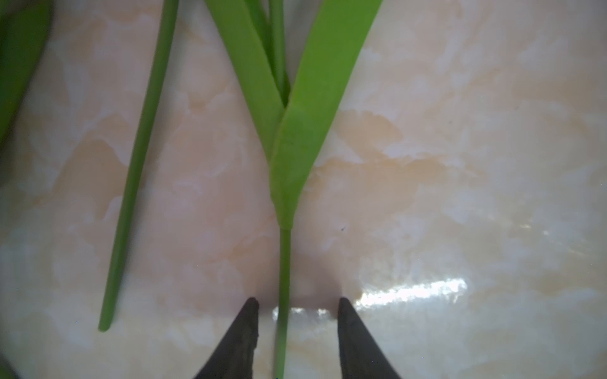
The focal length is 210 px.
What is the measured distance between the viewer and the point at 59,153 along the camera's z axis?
90 mm

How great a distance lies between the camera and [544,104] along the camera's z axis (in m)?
0.078

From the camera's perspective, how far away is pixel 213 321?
3.95 inches

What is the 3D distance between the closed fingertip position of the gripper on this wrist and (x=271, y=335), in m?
0.018

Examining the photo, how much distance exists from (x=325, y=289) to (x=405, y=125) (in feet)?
0.238

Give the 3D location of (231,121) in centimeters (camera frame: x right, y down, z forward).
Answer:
(-2.5, -2.5, 8.5)

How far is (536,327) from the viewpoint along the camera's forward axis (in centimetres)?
9.3

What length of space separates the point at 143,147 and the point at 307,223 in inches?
2.83

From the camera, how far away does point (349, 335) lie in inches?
2.81

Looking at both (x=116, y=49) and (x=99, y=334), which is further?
(x=99, y=334)

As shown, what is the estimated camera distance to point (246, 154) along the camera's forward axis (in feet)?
0.284

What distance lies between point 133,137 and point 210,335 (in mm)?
91

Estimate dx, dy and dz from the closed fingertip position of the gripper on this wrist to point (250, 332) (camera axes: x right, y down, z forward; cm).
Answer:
(-1.6, -0.1, -1.5)

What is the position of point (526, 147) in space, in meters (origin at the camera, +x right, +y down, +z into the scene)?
(0.088, -0.015, 0.081)

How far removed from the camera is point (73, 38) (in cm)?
8.2

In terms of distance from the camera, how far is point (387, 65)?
7.9cm

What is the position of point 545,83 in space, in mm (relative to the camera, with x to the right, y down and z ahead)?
(91, -36, 77)

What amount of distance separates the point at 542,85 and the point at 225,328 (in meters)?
0.159

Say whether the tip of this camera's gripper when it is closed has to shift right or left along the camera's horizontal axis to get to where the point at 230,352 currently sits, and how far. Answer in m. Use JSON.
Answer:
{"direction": "left", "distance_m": 0.019}

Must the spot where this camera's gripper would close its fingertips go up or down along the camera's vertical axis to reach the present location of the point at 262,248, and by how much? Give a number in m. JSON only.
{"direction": "up", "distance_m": 0.027}

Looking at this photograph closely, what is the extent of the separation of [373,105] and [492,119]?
0.148 feet

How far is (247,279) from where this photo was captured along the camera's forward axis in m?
0.096

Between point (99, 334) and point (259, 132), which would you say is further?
point (99, 334)

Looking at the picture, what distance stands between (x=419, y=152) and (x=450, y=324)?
0.243ft

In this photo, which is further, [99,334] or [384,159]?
[99,334]
